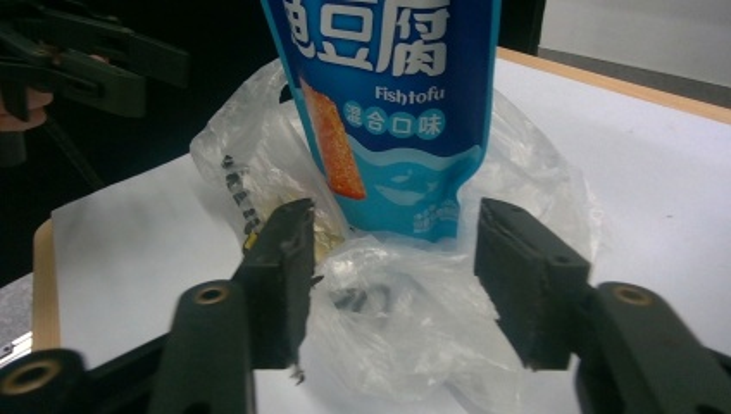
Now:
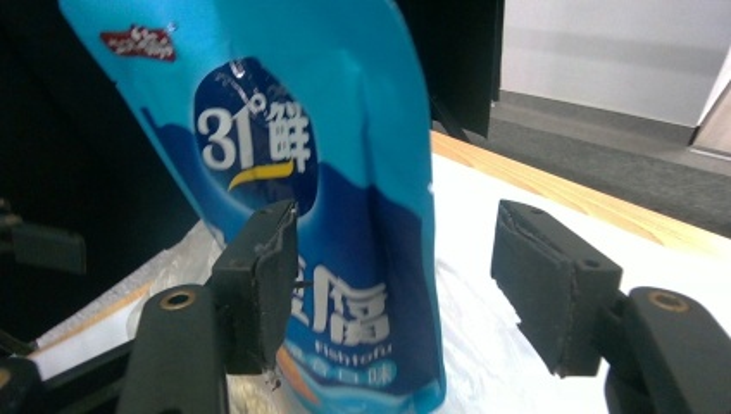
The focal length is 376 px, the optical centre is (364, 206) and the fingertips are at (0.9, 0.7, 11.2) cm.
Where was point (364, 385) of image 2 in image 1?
[415, 137]
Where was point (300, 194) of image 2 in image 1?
out of view
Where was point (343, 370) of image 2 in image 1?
[398, 117]
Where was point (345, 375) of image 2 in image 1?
[399, 123]
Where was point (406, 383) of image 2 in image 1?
[452, 143]
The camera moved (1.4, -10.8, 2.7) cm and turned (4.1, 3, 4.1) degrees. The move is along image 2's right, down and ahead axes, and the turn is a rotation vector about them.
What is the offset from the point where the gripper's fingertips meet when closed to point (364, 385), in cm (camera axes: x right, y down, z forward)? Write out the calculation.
Same point in image 1: (415, 137)
Lens distortion: small
Corrected for the turn = (415, 137) rotated by (-4.1, -3, -4.1) degrees = (391, 162)
Parallax in y = 162 - 385 = -223 px
Pixels from centre = 162 - 206 = -44 px
Depth = (focal length × move down - pixels from centre × move ahead) / parallax = (376 × (-10.8) - (-44) × 2.7) / (-223) = (-4060.8 - (-118.8)) / (-223) = -3942 / (-223) = 17.7 cm
Right of the camera = (x - centre x) × depth / focal length = (364 - 364) × 17.7 / 376 = 0.0 cm
Down from the camera = (y - centre y) × depth / focal length = (385 - 206) × 17.7 / 376 = 8.4 cm
Offset = (right, down, depth) - fingertips = (0.0, 8.4, 17.7) - (0.9, 0.7, 11.2) = (-0.9, 7.7, 6.5) cm
Between the fingers? no
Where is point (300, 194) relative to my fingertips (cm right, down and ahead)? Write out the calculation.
Same point in image 1: out of view, so can't triangulate
Depth ≈ 14.1 cm
Right of the camera = (x - centre x) × depth / focal length = (300 - 364) × 14.1 / 376 = -2.4 cm
Down from the camera = (y - centre y) × depth / focal length = (194 - 206) × 14.1 / 376 = -0.4 cm
Offset = (right, down, depth) - fingertips = (-2.4, -0.4, 14.1) - (0.9, 0.7, 11.2) = (-3.3, -1.1, 2.9) cm
Between the fingers? no
